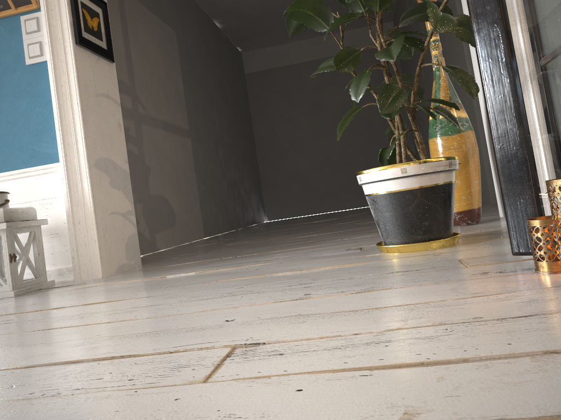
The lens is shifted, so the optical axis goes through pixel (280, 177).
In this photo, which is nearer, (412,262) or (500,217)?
(412,262)

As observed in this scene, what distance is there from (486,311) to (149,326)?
679 mm

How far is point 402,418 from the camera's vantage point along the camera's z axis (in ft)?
1.50

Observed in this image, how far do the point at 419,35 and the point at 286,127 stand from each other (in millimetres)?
3227

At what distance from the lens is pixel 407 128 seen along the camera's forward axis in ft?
26.3

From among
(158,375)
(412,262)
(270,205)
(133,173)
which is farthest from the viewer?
(270,205)

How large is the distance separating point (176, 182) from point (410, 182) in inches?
132

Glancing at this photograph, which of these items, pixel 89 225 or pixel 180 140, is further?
pixel 180 140

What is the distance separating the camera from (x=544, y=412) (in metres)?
0.43

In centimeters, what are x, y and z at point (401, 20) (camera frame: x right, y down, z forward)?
(43, -55, 171)

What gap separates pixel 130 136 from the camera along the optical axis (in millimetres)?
3834

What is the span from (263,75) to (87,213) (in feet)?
21.1

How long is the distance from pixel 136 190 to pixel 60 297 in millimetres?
2051

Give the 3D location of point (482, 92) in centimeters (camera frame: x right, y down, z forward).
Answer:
(99, -42, 239)

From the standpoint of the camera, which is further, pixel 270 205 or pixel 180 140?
pixel 270 205

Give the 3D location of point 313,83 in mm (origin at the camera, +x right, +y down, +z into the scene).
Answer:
(559, -1605, 8305)

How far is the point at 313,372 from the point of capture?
2.00 feet

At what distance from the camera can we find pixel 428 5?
141cm

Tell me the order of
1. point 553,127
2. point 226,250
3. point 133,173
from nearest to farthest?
1. point 553,127
2. point 226,250
3. point 133,173

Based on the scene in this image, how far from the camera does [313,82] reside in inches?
327

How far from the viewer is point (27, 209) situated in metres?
2.29

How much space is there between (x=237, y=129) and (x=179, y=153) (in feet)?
8.51

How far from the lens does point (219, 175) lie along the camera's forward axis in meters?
6.07
